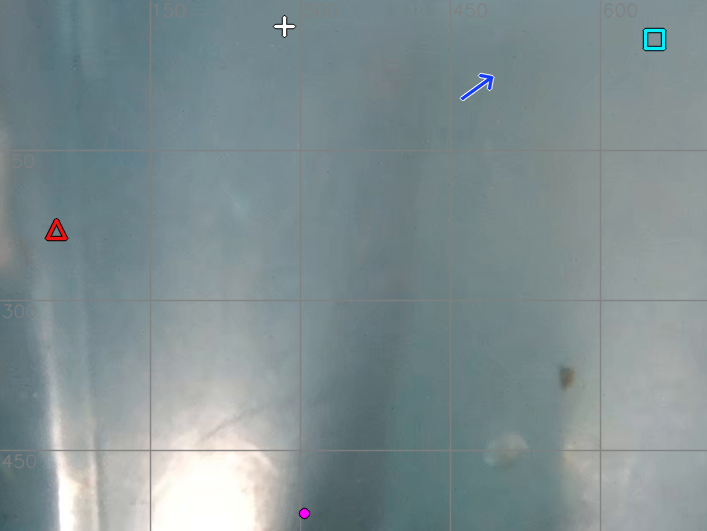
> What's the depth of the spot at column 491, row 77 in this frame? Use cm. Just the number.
7.1
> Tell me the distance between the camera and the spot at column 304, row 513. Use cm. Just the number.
8.4
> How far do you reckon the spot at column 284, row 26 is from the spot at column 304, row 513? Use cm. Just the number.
6.2
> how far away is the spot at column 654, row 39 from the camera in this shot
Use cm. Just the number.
6.9
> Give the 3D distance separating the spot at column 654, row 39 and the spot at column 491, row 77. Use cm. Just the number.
1.9
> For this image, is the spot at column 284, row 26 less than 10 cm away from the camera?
yes
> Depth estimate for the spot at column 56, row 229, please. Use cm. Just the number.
8.0
